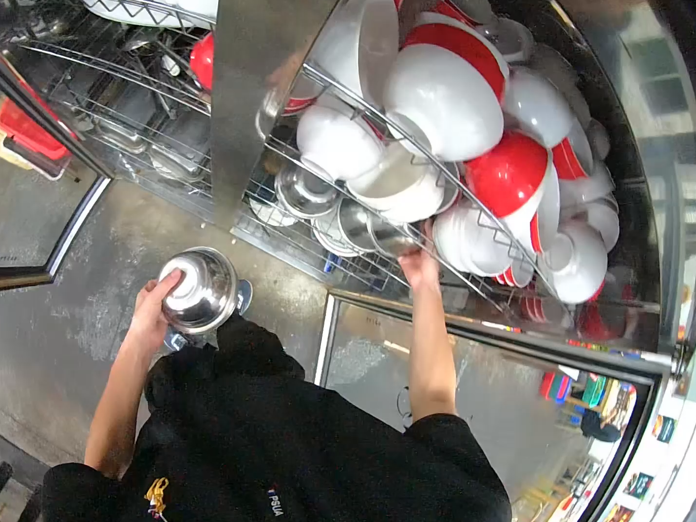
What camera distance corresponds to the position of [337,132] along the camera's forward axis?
1.102ft

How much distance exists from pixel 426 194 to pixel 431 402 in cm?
31.2

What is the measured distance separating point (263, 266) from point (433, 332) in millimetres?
1073

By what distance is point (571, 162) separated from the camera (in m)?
0.283

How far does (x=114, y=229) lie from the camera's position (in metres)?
1.080

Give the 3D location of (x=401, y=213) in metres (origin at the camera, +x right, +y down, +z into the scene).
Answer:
(0.075, -0.066, 0.408)

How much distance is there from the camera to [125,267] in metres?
1.107

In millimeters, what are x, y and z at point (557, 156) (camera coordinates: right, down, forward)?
(263, -130, 286)

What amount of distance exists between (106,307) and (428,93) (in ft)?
4.862

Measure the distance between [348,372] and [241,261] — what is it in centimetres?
83.9

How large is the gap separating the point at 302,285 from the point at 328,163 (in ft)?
3.726

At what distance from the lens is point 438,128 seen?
0.224 metres

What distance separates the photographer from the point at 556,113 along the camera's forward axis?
292mm

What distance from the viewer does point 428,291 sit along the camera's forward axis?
575 mm

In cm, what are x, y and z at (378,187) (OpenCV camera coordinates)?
(4.9, -11.7, 46.5)

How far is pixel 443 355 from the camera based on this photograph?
478 millimetres

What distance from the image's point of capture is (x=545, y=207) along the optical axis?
32.0 cm
